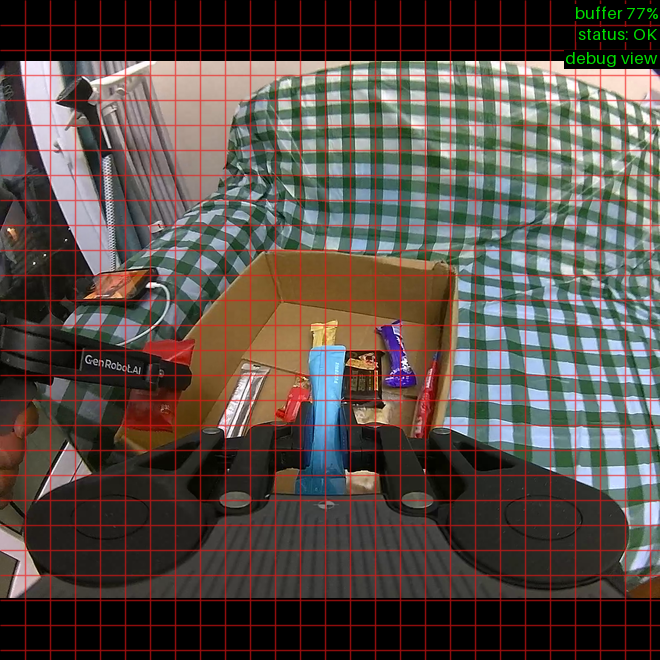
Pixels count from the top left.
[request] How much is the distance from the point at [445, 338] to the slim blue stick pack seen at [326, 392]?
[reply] ~22 cm
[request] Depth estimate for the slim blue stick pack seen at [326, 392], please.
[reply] ~14 cm
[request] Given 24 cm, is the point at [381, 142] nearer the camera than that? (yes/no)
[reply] no
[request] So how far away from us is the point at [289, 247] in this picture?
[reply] ~66 cm
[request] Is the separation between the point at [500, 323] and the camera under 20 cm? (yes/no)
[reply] no
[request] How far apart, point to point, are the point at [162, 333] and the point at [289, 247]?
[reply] ~36 cm
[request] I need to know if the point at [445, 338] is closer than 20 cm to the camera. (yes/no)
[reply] no
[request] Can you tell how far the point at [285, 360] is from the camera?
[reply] ~42 cm
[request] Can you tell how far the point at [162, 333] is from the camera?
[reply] ~39 cm
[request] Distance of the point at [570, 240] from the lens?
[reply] ~49 cm
